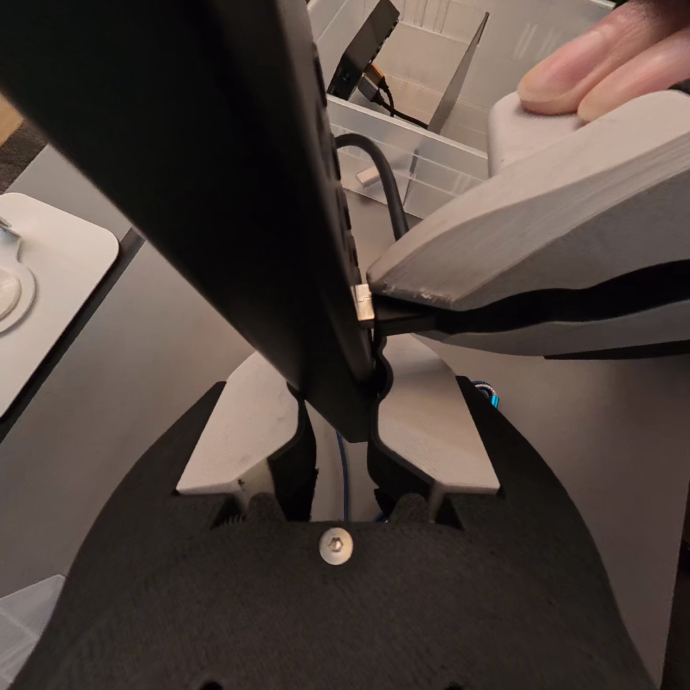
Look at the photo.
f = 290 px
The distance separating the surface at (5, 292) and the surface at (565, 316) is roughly 44.6 cm.
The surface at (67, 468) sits 25.6 cm from the camera.
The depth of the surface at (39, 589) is 21.6 cm.
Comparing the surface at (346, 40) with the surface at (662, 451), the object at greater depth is the surface at (346, 40).
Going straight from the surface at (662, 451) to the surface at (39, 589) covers 52.7 cm.
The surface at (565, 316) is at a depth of 7.2 cm.
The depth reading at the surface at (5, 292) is 28.5 cm.
